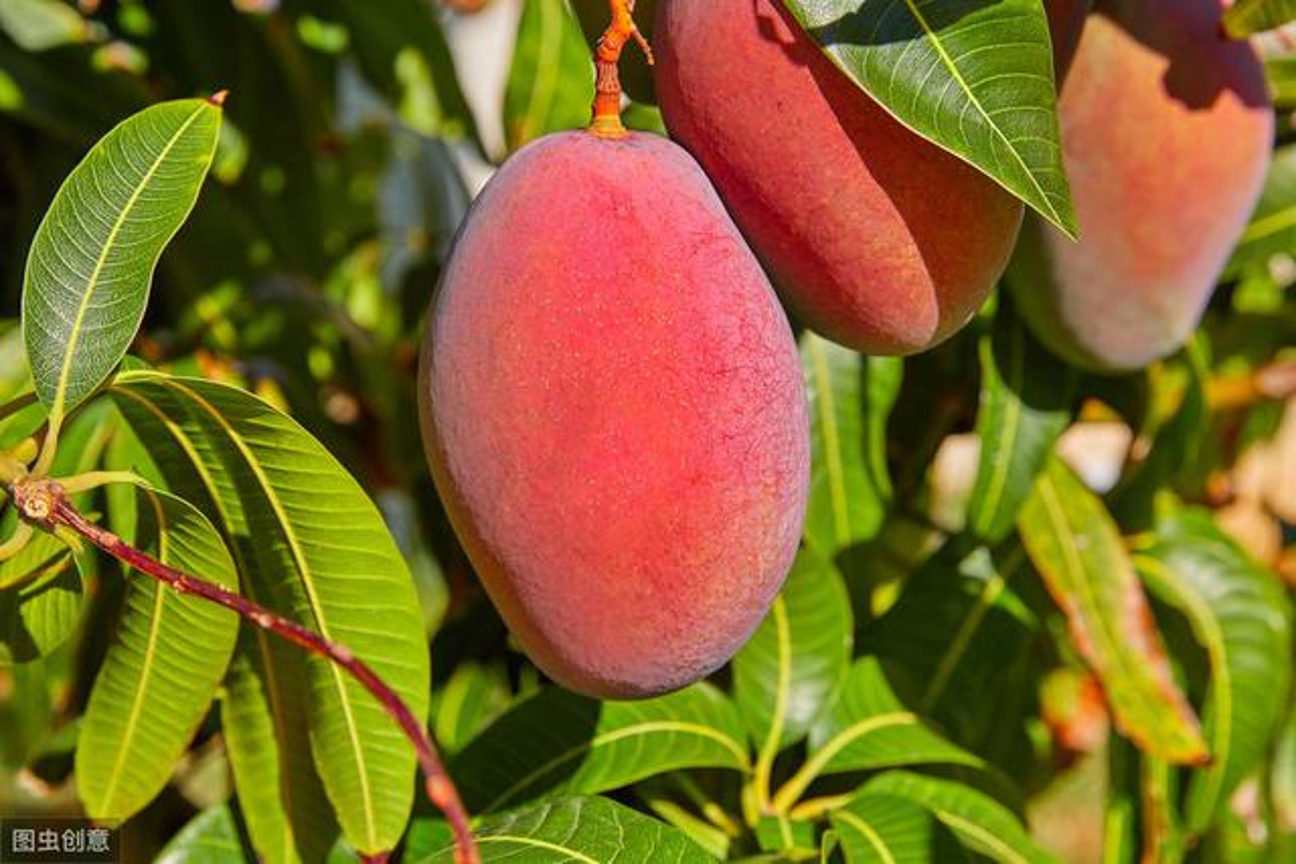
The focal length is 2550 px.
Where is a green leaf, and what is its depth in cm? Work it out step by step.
Pixel: (302, 575)
Endpoints: (201, 381), (408, 814)
Apparent size = √((408 − 201)² + (814 − 381)²) = 480 px
Physical size ≈ 11.2 cm
Distance = focal length × physical size / apparent size = 2550 × 11.2 / 480 = 59.5 cm
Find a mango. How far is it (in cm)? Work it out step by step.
Pixel: (614, 415)
Endpoints: (574, 132), (655, 690)
Apparent size = √((655 − 574)² + (690 − 132)²) = 564 px
Physical size ≈ 11.9 cm
Distance = focal length × physical size / apparent size = 2550 × 11.9 / 564 = 53.8 cm
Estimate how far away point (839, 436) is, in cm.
73.4
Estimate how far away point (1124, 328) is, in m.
0.697
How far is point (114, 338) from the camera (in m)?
0.567
